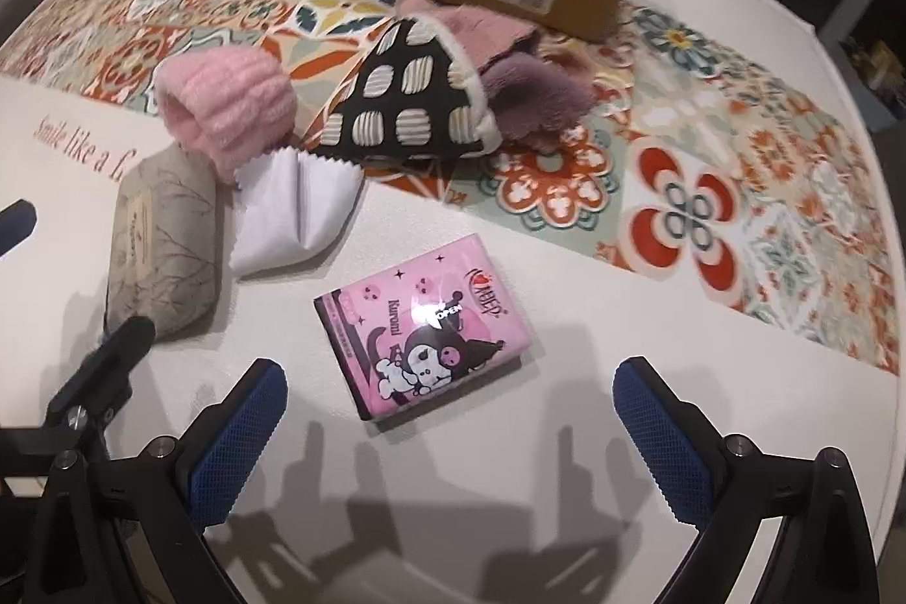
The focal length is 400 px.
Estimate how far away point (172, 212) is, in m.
0.149
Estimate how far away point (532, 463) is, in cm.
14.9
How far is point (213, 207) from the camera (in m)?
0.170
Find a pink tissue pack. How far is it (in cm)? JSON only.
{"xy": [409, 331], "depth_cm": 14.2}
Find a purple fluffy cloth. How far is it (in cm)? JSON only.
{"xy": [531, 94], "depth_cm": 17.4}
